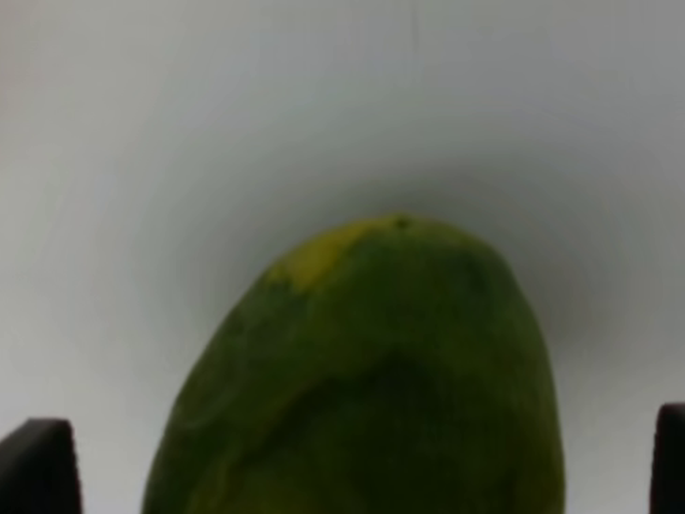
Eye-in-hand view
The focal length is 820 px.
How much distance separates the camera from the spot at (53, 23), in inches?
Approximately 5.9 inches.
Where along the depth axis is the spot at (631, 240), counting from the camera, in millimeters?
Estimated at 154 millimeters.
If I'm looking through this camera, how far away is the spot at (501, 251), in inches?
Depth: 6.1 inches.
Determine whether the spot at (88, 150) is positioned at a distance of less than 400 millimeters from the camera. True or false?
True.
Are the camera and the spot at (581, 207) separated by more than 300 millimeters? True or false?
False.
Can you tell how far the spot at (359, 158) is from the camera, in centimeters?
The camera is 15.3 centimeters from the spot at (359, 158).
